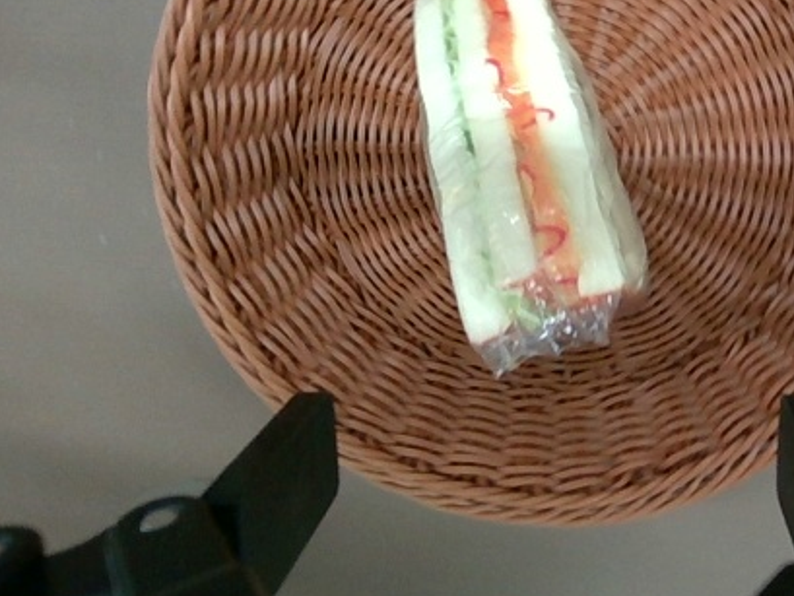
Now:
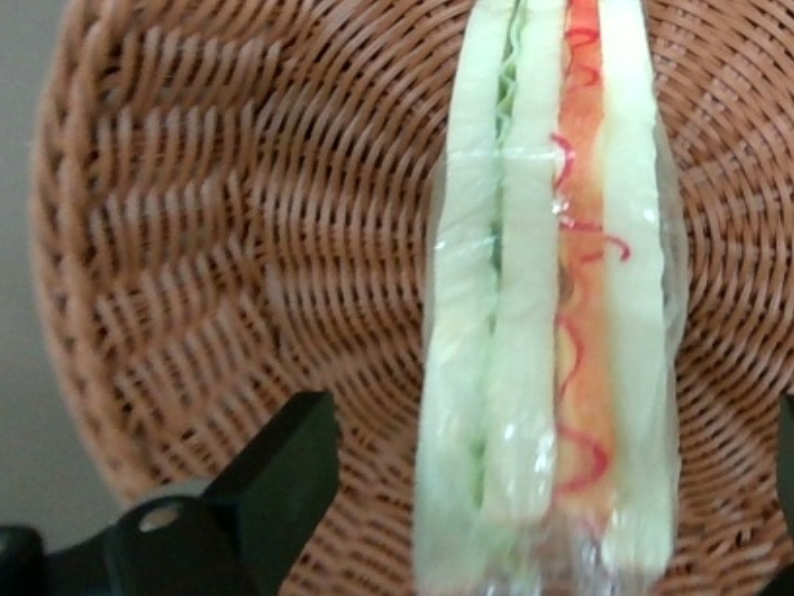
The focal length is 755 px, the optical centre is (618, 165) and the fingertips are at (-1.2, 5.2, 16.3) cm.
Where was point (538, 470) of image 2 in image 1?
[524, 250]
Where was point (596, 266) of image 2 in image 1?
[533, 128]
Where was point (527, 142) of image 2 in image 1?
[470, 69]
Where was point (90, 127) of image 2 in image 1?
[187, 165]
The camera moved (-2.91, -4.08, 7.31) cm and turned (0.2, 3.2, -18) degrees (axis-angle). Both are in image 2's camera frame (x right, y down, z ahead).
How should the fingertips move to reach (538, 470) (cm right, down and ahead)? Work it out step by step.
In image 1: (524, 250)
Lens distortion: small
With the camera's turn undone = (524, 250) rotated by (-0.2, -3.2, 18) degrees = (459, 213)
Disparity in y = 213 - 470 = -257 px
Pixels from centre = 213 - 165 = 48 px
Depth = (focal length * move down - pixels from centre * move ahead) / disparity = (755 * (-4.08) - 48 * 7.31) / (-257) = (-3080.4 - 350.88) / (-257) = -3431.28 / (-257) = 13.4 cm
Right of the camera = (x - centre x) * depth / focal length = (538 - 618) * 13.4 / 755 = -1.4 cm
Down from the camera = (y - centre y) * depth / focal length = (470 - 165) * 13.4 / 755 = 5.4 cm
Offset = (right, down, depth) - fingertips = (-1.4, 5.4, 13.4) - (-1.2, 5.2, 16.3) = (-0.2, 0.2, -2.9) cm
Would the fingertips close on that exact spot? maybe
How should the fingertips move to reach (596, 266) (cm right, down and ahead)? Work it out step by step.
In image 1: (533, 128)
Lens distortion: small
With the camera's turn undone = (533, 128) rotated by (-0.2, -3.2, 18) degrees = (506, 99)
Disparity in y = 99 - 266 = -167 px
Pixels from centre = 99 - 165 = -66 px
Depth = (focal length * move down - pixels from centre * move ahead) / disparity = (755 * (-4.08) - (-66) * 7.31) / (-167) = (-3080.4 - (-482.46)) / (-167) = -2597.94 / (-167) = 15.6 cm
Right of the camera = (x - centre x) * depth / focal length = (596 - 618) * 15.6 / 755 = -0.5 cm
Down from the camera = (y - centre y) * depth / focal length = (266 - 165) * 15.6 / 755 = 2.1 cm
Offset = (right, down, depth) - fingertips = (-0.5, 2.1, 15.6) - (-1.2, 5.2, 16.3) = (0.7, -3.1, -0.7) cm
Would the fingertips close on that exact spot? no
